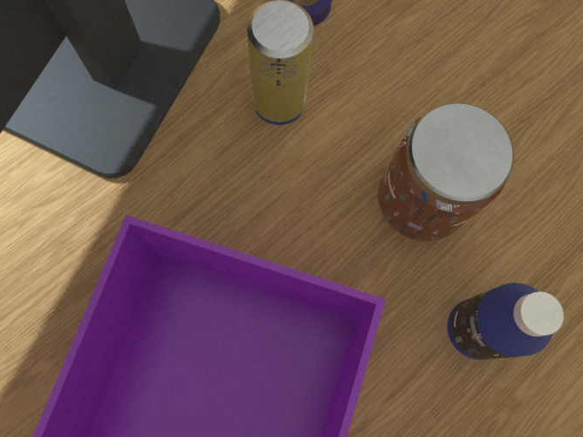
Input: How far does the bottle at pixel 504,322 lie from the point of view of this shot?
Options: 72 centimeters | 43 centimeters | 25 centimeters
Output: 43 centimeters
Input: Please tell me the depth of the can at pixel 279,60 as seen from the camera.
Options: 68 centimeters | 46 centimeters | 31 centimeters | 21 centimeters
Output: 46 centimeters
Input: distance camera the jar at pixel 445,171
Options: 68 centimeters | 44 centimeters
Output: 44 centimeters
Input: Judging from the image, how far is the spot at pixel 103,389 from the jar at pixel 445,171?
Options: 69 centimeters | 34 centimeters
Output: 34 centimeters
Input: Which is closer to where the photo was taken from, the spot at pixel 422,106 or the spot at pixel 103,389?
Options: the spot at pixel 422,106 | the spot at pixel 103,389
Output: the spot at pixel 103,389
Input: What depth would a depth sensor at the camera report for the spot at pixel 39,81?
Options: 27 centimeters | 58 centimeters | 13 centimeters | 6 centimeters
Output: 58 centimeters
